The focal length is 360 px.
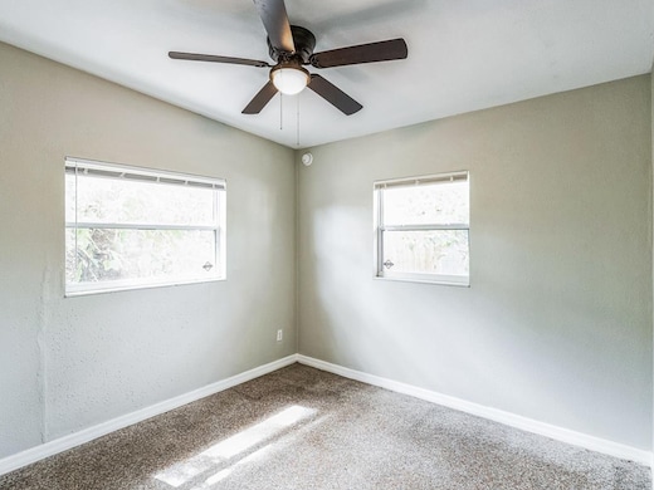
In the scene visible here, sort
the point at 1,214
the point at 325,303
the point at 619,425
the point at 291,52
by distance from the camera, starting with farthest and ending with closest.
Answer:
the point at 325,303
the point at 619,425
the point at 1,214
the point at 291,52

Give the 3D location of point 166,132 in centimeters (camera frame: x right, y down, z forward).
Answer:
(-132, -93, 286)

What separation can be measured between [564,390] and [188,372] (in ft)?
9.57

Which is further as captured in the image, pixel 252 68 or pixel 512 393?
pixel 512 393

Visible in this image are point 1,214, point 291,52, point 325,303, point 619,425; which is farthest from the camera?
point 325,303

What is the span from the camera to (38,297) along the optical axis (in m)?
2.19

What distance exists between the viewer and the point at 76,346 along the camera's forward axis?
2.37m

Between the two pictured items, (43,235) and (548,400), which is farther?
(548,400)

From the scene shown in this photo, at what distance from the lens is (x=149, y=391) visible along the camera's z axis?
2.79 meters

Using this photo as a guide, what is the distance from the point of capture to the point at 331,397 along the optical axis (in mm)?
3251

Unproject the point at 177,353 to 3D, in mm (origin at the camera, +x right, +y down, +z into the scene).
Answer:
(-1264, 916, 2979)

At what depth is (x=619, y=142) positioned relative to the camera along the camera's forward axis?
2411 mm

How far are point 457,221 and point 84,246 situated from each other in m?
2.94

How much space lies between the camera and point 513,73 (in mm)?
2350

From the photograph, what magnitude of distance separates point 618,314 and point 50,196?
379 cm

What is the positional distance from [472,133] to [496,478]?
2.45 m

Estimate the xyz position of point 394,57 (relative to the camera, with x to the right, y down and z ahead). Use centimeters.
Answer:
(32, -90, 170)

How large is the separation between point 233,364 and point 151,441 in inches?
41.7

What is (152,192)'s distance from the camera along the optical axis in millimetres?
2858

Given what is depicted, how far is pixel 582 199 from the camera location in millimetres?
2539

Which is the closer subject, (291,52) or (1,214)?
(291,52)

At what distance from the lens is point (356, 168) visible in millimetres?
3678

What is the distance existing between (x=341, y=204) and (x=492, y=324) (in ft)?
5.93
